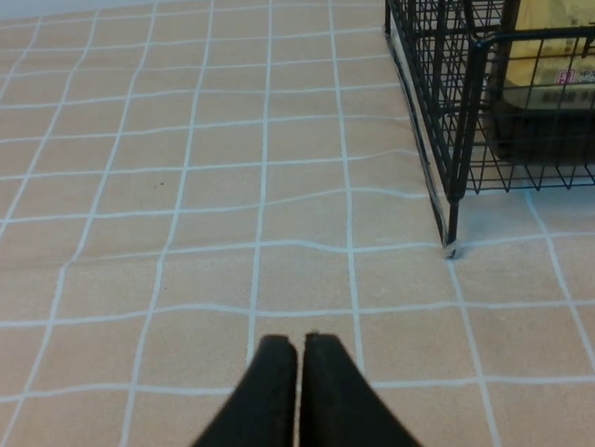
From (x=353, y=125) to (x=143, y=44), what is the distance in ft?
0.648

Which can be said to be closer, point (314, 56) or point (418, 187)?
point (418, 187)

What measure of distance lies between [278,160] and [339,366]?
0.294 metres

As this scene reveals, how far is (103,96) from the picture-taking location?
0.451 metres

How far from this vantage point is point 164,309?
30.4cm

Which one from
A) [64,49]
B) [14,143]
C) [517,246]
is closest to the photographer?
[517,246]

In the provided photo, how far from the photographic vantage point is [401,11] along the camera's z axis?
42.6 centimetres

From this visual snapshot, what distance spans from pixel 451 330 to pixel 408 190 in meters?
0.099

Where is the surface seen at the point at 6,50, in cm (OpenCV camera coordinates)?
(-22.9, -13.6, 50.7)

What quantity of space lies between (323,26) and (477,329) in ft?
1.027

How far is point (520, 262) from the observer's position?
316mm

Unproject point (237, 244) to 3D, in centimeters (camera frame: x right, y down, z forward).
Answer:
(-3.1, 1.1, 33.4)

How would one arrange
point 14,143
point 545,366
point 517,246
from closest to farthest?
point 545,366 → point 517,246 → point 14,143

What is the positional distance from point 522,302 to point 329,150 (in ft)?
0.491

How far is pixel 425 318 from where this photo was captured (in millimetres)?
293

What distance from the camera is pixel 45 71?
48.1 centimetres

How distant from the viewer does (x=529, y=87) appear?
29.0 centimetres

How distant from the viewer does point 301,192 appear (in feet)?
1.191

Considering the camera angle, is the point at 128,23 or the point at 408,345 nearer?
the point at 408,345

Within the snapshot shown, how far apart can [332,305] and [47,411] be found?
13.0cm

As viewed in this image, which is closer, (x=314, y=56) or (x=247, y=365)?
(x=247, y=365)

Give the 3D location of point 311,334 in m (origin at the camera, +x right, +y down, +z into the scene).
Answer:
(0.006, 0.046, 0.271)

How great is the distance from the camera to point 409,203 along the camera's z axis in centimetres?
35.3
